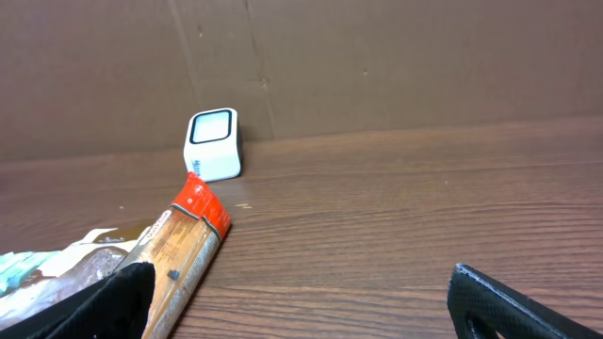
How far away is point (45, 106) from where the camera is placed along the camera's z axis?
0.70 metres

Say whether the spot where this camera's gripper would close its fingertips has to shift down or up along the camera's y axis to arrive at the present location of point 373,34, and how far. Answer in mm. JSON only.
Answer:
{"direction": "up", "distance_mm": 265}

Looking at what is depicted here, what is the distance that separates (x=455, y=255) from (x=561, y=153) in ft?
0.91

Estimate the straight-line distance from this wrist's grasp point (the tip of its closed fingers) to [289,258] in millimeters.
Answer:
251

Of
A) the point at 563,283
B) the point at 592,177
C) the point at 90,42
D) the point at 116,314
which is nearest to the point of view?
the point at 116,314

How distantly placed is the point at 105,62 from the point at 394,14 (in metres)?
0.57

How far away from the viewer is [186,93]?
0.63m

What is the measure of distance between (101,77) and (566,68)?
87.3 cm

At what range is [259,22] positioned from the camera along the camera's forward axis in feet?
1.77

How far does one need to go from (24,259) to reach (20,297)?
6.5cm

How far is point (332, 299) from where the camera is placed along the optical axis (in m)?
0.28

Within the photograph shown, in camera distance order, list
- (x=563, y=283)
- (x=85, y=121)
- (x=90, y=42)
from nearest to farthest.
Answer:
(x=563, y=283), (x=90, y=42), (x=85, y=121)

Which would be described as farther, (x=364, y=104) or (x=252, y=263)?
(x=364, y=104)

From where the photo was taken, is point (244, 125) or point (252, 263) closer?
point (252, 263)

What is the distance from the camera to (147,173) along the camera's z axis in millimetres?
588

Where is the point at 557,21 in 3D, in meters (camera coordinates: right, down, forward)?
(0.404, -0.230, 0.474)

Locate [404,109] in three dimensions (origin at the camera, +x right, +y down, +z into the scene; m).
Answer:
(0.200, -0.110, 0.575)

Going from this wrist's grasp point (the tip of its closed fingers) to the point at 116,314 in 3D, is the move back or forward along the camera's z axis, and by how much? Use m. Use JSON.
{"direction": "back", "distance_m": 0.017}

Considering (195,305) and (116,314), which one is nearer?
(116,314)

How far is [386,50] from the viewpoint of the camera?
531 mm

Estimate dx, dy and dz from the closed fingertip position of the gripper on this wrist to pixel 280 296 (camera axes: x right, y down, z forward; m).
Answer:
(-0.018, 0.089, 0.200)

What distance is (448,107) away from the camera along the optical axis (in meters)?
0.56

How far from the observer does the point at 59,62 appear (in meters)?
0.64

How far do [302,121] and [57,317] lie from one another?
574 millimetres

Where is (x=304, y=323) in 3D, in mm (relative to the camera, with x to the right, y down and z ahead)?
(5, 136, 266)

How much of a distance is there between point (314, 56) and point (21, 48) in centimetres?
61.9

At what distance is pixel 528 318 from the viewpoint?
6.3cm
